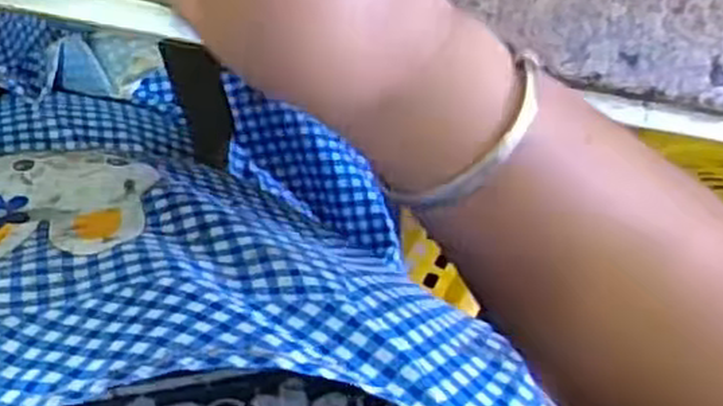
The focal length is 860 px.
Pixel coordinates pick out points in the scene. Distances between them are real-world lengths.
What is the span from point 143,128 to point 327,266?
177 mm

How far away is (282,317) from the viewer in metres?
0.214

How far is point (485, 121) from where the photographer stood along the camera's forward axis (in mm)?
264

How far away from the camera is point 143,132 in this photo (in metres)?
0.380

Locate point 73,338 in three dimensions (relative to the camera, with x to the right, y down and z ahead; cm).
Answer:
(-6.4, 3.1, 19.0)

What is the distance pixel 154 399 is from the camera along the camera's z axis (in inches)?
7.42

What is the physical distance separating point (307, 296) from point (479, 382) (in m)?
0.046

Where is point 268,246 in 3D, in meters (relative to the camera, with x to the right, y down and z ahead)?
(-0.026, 0.012, 0.239)

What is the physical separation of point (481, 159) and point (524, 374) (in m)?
0.064

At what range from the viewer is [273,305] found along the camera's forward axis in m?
0.217

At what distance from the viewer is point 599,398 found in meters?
0.313

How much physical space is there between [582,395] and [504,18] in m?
0.155

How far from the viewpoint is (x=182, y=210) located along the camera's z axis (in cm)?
25.5

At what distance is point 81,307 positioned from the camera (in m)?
0.201

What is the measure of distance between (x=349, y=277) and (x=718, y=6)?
26.2 centimetres

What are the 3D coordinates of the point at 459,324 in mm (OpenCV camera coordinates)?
(25, 32, 248)

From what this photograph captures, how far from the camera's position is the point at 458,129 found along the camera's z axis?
264mm
